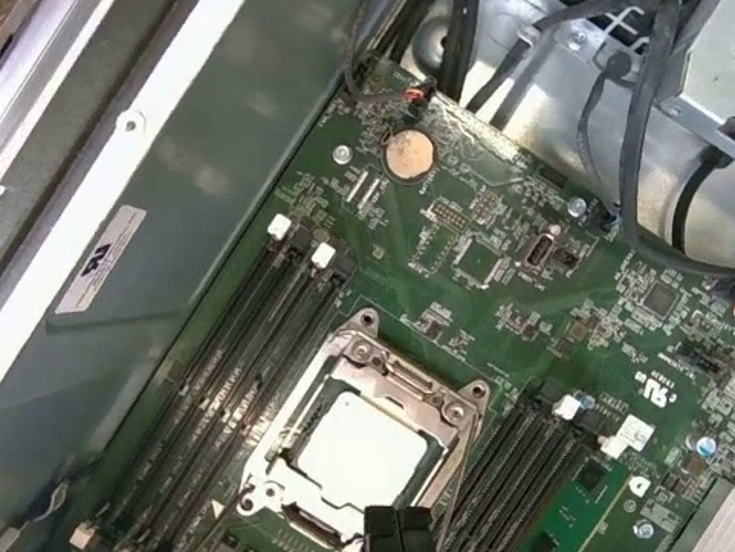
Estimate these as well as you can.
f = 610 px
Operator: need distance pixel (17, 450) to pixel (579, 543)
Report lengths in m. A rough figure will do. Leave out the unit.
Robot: 0.19
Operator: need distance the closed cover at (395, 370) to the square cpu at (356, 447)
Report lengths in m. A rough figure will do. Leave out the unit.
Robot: 0.03
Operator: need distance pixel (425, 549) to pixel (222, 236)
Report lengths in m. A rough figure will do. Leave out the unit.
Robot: 0.15
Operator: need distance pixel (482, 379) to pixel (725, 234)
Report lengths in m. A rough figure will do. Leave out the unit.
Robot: 0.13
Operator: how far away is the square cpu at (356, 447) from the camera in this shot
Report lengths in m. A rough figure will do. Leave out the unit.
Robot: 0.25
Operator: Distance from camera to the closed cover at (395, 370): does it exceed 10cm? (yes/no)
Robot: Yes
